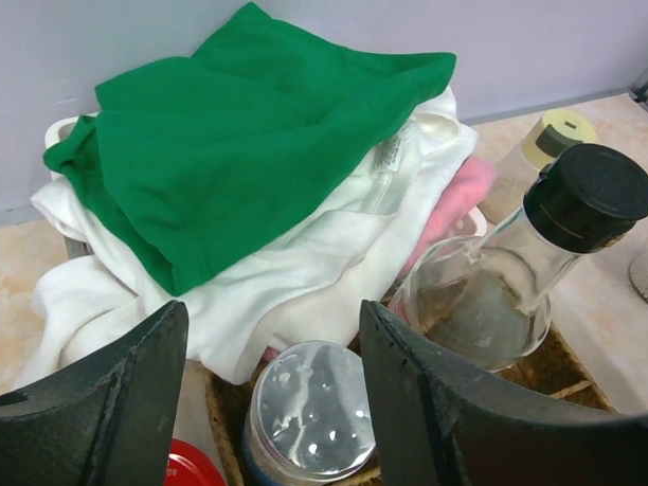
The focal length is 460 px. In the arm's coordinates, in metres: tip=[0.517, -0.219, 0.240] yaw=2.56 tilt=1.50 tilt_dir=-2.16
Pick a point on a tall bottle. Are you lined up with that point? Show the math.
Tall bottle: at (471, 297)
Where the gripper would land if lowered straight down: (259, 380)
Error right in the picture ≈ 0.087 m
Error up in the picture ≈ 0.027 m
Picture right, in the arm's axes = (cos(yaw), sin(yaw)) = (cos(2.56), sin(2.56)) = (-0.836, 0.549)
Picture up, in the arm's axes = (-sin(yaw), cos(yaw)) = (-0.549, -0.836)
Move = error right * picture right + error up * picture up = 0.087 * (-0.836, 0.549) + 0.027 * (-0.549, -0.836) = (-0.088, 0.025) m
Goal = tip + move = (0.517, -0.219) + (-0.088, 0.025) = (0.429, -0.194) m
Distance to move = sqrt((-0.088)^2 + 0.025^2) = 0.091 m
Lined up (within 0.02 m)? 0.091 >= 0.02, so no
